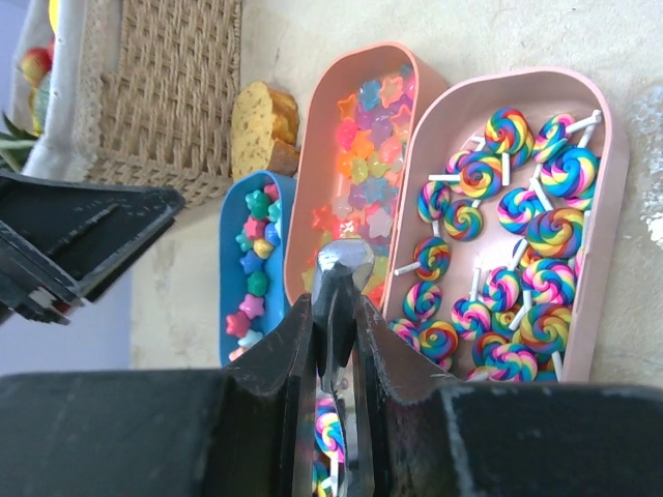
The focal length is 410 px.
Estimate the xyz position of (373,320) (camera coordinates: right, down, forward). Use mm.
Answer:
(10, 19, 117)

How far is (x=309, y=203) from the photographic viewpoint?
313 mm

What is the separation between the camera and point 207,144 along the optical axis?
428mm

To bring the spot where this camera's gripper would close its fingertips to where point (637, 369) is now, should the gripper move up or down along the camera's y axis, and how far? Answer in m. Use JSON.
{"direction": "down", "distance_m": 0.034}

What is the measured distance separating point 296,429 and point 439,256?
19.3cm

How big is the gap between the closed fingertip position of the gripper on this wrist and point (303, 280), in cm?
16.6

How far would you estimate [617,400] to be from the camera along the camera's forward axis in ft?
0.11

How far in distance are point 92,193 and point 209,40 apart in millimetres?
305

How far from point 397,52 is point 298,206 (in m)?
0.12

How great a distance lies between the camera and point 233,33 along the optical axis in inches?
18.56

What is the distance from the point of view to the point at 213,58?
0.45 metres

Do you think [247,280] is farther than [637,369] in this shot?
Yes

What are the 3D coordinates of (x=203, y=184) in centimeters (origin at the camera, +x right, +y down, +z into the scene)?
(-14.8, -7.6, 44.2)

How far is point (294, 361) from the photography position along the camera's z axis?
0.09m

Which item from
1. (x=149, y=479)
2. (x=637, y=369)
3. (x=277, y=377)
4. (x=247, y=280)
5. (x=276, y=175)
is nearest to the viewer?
(x=149, y=479)

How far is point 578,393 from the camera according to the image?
33 mm

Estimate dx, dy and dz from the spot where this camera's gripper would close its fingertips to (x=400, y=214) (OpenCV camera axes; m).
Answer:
(0.036, -0.041, 0.083)

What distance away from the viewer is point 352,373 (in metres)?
0.13

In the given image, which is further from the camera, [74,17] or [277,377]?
[74,17]

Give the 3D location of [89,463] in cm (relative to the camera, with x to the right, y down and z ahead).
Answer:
(-1.8, 1.5, 2.9)

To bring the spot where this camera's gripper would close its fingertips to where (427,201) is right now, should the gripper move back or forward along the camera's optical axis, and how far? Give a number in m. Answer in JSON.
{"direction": "forward", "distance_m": 0.086}

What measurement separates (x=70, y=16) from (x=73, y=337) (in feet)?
1.61

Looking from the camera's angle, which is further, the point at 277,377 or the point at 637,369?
the point at 637,369

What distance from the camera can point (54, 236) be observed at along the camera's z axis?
8.10 inches

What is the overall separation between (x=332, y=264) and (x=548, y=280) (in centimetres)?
13.6

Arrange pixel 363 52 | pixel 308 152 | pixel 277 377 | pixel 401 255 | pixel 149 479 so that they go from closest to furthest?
pixel 149 479, pixel 277 377, pixel 401 255, pixel 363 52, pixel 308 152

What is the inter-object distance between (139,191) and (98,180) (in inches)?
8.87
